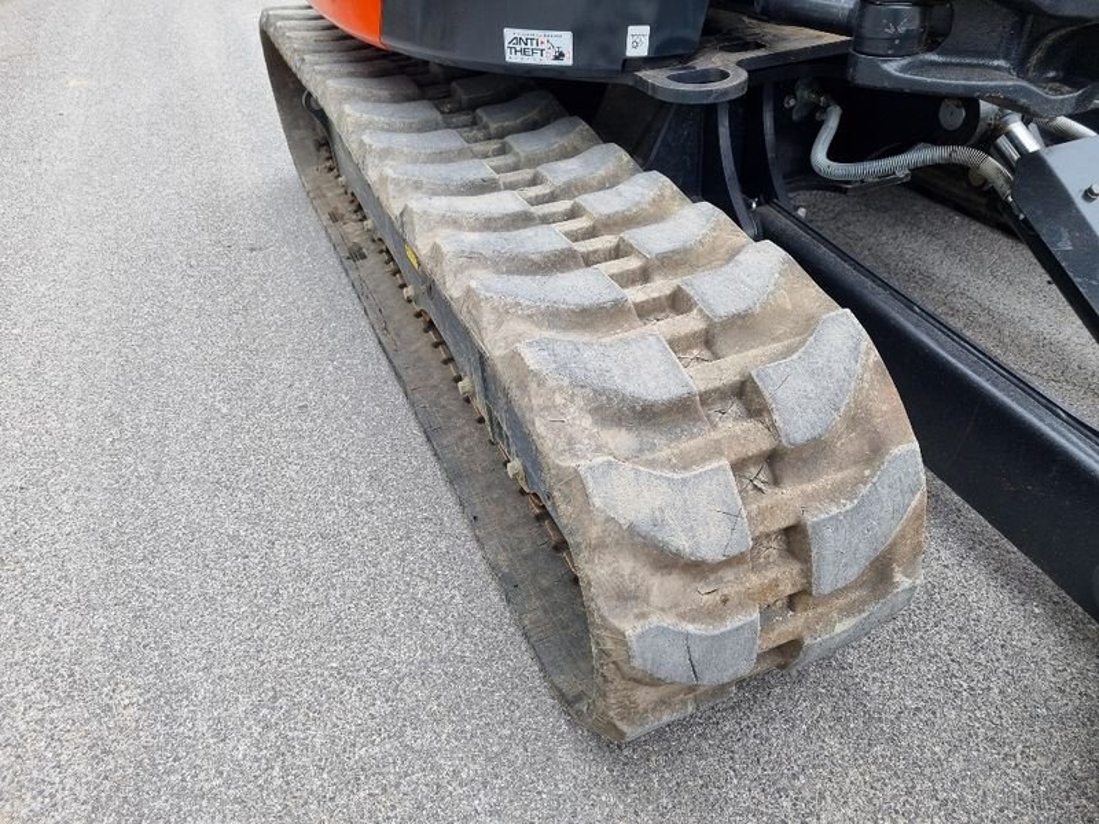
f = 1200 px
the hydraulic hose at pixel x=904, y=159 depth estimate ... 1.8 metres
camera range to the round hole in metal plate ... 1.6 metres
